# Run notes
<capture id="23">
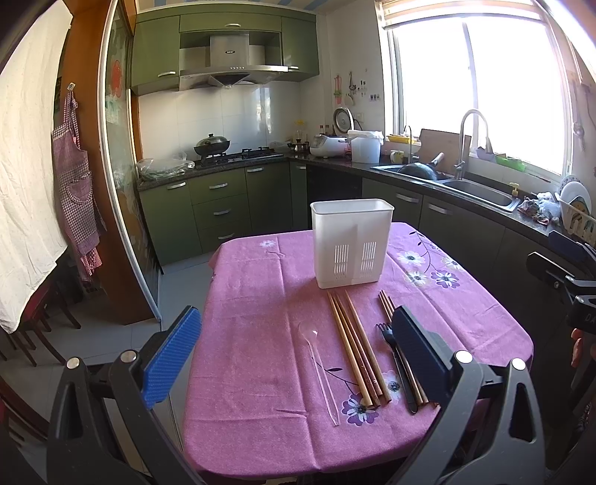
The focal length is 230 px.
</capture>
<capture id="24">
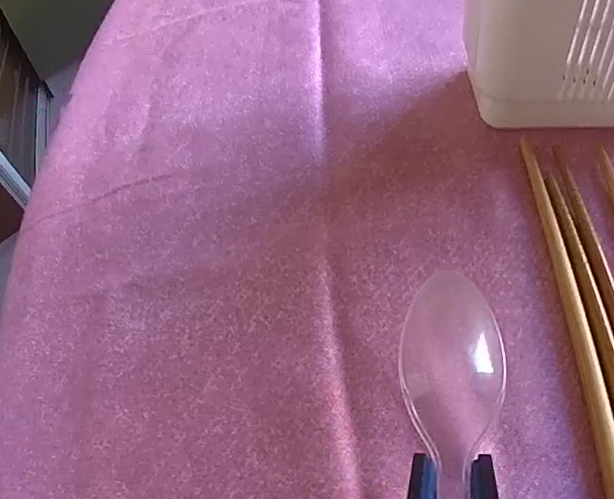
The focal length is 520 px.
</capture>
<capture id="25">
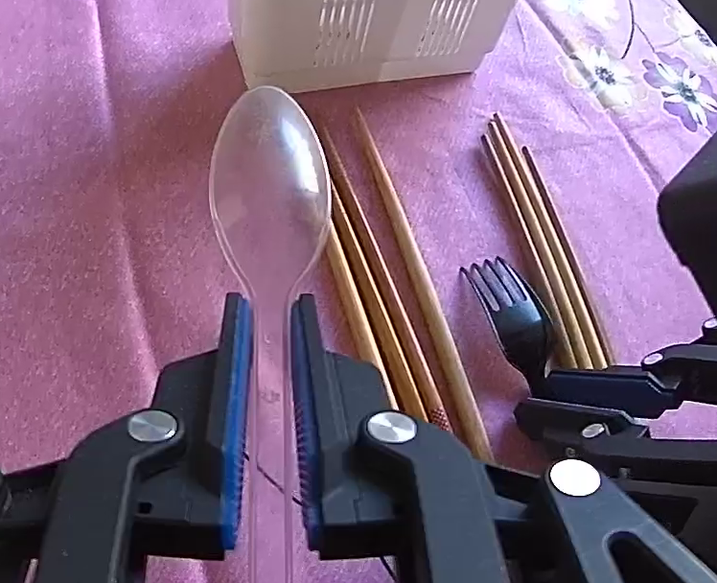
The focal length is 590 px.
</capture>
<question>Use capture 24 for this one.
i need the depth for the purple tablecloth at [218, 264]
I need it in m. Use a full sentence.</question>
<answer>The camera sees the purple tablecloth at [218, 264] at a depth of 0.2 m.</answer>
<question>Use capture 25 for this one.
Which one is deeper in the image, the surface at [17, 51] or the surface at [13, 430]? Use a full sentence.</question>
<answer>Of the pair the surface at [13, 430] and the surface at [17, 51], the one farther out is the surface at [17, 51].</answer>
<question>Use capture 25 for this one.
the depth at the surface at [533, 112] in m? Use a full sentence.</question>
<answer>From the lens, the surface at [533, 112] is about 0.3 m away.</answer>
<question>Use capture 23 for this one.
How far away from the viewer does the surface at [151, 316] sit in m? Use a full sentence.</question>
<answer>The surface at [151, 316] sits 1.2 m from the camera.</answer>
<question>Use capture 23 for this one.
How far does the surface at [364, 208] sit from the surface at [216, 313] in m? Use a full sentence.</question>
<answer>The real-world distance between the surface at [216, 313] and the surface at [364, 208] is approximately 0.3 m.</answer>
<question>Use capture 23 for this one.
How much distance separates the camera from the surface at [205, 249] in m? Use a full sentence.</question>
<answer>Seen from the camera, the surface at [205, 249] lies at a depth of 1.9 m.</answer>
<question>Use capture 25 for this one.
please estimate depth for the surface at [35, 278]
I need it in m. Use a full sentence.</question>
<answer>The depth at the surface at [35, 278] is 0.2 m.</answer>
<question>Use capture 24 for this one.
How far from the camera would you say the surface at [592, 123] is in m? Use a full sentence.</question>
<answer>The camera sees the surface at [592, 123] at a depth of 0.2 m.</answer>
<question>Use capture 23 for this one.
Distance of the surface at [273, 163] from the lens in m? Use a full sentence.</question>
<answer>Along the camera's viewing axis, the surface at [273, 163] is 1.8 m out.</answer>
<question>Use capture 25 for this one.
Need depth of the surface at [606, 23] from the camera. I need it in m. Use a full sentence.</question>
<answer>Measured from the camera, the surface at [606, 23] is 0.4 m away.</answer>
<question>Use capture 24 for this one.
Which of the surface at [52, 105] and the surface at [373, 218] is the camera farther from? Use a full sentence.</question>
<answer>Between the surface at [52, 105] and the surface at [373, 218], the more distant from the lens is the surface at [52, 105].</answer>
